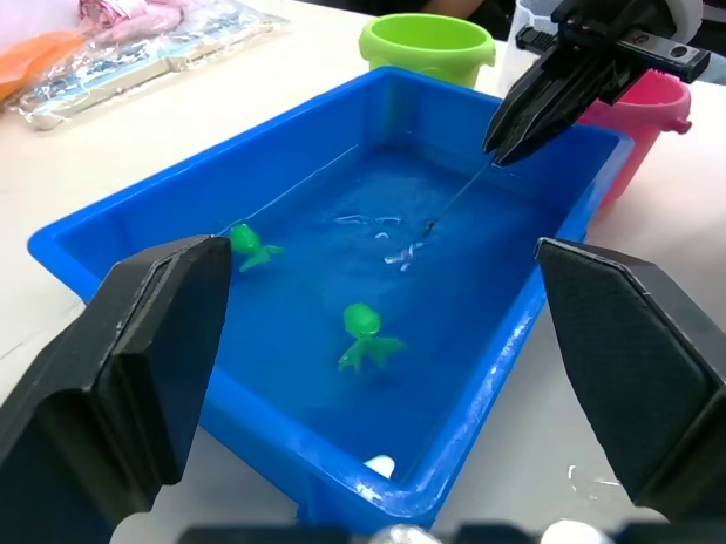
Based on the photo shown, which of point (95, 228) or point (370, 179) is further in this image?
point (370, 179)

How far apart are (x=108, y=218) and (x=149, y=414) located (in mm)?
177

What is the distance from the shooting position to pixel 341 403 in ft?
0.646

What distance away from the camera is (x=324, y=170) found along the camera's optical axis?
325mm

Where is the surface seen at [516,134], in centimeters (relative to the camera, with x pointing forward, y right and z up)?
(24.4, 8.1, 7.4)

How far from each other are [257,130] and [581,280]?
0.217 metres

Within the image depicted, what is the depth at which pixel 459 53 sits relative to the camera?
1.131ft

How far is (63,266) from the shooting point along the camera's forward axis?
0.172 metres

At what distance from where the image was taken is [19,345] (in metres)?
0.227

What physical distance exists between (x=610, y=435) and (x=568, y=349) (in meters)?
0.019

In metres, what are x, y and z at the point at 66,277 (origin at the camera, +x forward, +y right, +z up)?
(0.167, -0.111, -0.002)

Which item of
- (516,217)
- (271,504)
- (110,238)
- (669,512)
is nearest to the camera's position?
(669,512)

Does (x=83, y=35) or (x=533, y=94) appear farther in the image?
(x=83, y=35)

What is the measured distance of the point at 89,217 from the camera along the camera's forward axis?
0.200 metres

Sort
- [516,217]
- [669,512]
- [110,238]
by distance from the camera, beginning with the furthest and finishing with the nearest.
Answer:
1. [516,217]
2. [110,238]
3. [669,512]

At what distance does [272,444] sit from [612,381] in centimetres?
8.5

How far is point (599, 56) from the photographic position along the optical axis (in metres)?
0.214

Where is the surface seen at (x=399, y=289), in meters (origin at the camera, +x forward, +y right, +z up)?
(0.253, 0.019, -0.009)

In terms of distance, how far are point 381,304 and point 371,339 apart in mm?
27

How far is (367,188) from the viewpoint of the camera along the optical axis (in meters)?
0.333

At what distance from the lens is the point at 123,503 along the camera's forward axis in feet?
0.203

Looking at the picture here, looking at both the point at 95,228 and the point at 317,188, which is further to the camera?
the point at 317,188

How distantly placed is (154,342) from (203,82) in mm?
521
